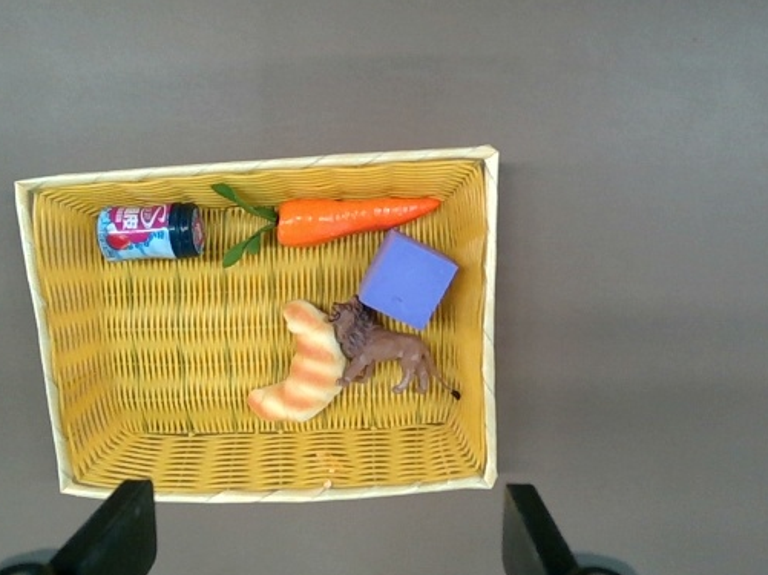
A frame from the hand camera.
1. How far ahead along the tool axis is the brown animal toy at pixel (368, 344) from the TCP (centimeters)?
35.7
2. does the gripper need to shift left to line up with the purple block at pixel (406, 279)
No
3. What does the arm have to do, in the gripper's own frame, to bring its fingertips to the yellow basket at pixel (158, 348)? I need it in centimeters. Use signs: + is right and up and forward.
[-19.0, -5.0, 39.4]
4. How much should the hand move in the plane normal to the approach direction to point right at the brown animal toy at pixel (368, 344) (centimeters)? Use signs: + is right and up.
[0.9, -3.7]
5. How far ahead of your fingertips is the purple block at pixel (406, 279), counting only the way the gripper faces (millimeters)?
323
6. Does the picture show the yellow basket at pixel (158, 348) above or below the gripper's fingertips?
Above
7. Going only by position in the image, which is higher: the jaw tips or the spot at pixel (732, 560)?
The jaw tips
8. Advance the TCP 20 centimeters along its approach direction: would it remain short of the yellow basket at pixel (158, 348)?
Yes
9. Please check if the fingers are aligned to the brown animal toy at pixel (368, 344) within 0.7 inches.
No
